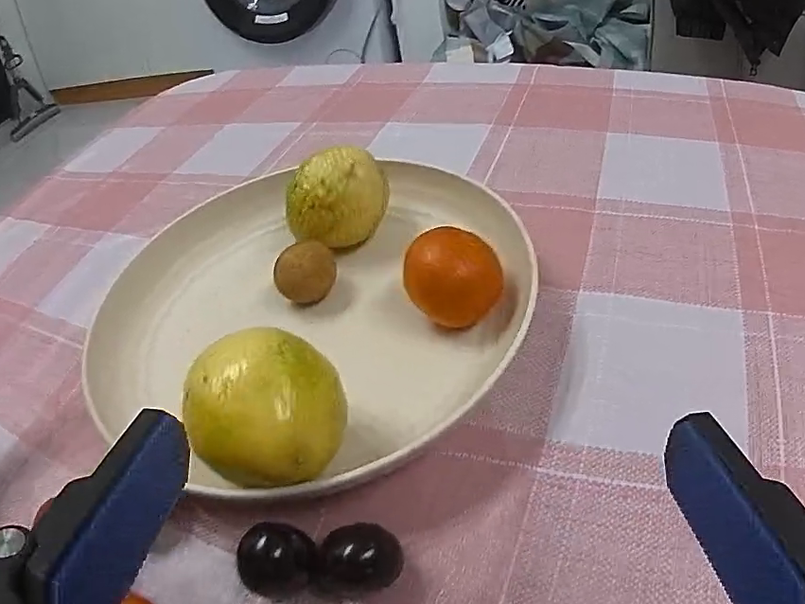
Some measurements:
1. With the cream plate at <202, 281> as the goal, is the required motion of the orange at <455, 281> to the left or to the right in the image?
Left
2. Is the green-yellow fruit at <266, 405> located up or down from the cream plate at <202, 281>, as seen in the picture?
Down
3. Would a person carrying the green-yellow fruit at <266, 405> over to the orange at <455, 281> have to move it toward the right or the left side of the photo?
Right
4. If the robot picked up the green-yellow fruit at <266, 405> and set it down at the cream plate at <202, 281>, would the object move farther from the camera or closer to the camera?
Farther
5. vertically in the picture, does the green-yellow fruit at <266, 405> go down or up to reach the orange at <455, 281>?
Up
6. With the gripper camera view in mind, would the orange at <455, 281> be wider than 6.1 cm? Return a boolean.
False
